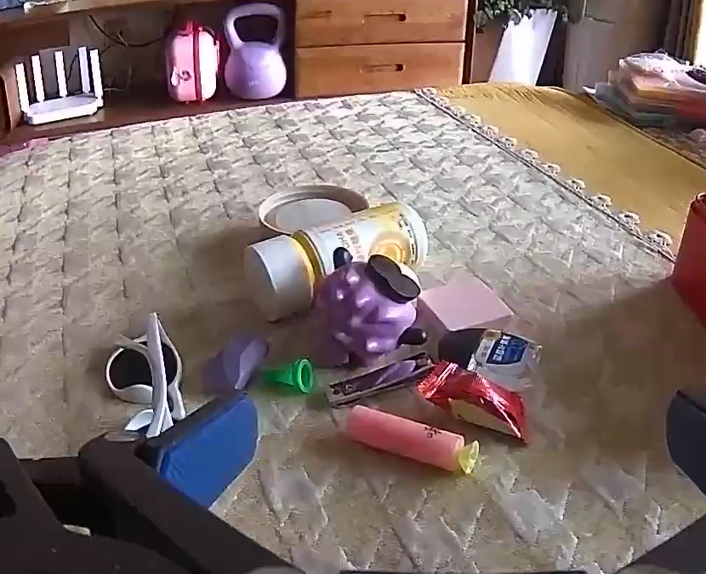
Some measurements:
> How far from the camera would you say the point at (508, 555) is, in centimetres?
About 23.0 cm from the camera.
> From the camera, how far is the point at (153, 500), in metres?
Estimated at 0.078 m.
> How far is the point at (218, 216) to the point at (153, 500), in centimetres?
About 40.8 cm apart.
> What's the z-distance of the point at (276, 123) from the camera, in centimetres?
63.7 cm or so.
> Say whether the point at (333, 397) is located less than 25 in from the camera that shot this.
Yes
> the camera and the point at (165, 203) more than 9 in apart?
Yes
